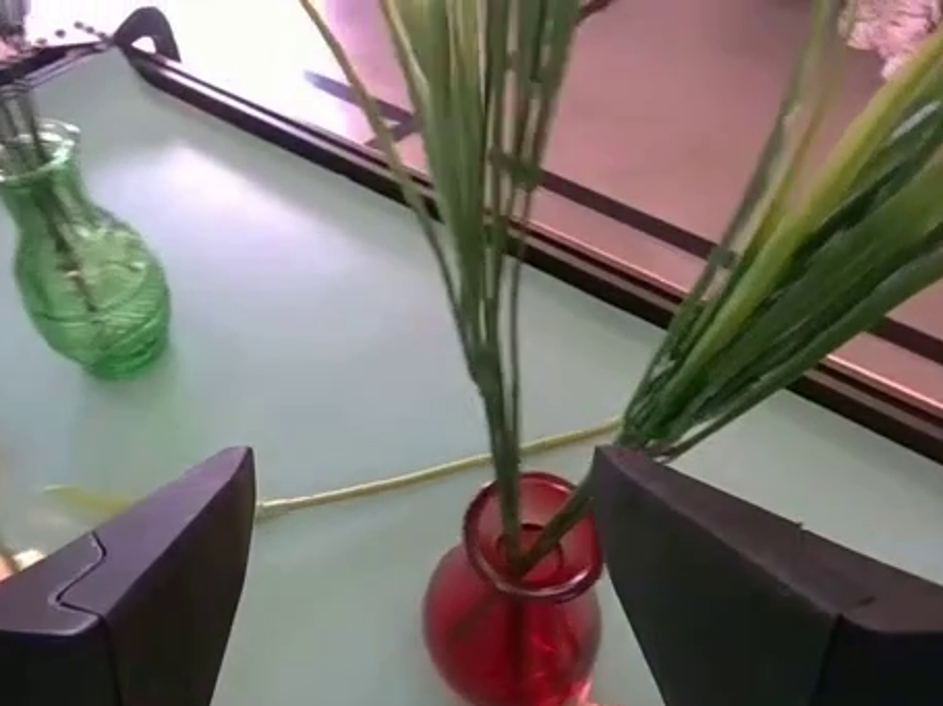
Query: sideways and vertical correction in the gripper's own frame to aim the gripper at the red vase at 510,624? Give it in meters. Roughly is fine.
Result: right by 0.03, down by 0.10
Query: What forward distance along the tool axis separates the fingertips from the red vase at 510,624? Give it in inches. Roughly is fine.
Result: 3
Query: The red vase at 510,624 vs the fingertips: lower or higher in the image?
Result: lower
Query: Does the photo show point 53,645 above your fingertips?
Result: no
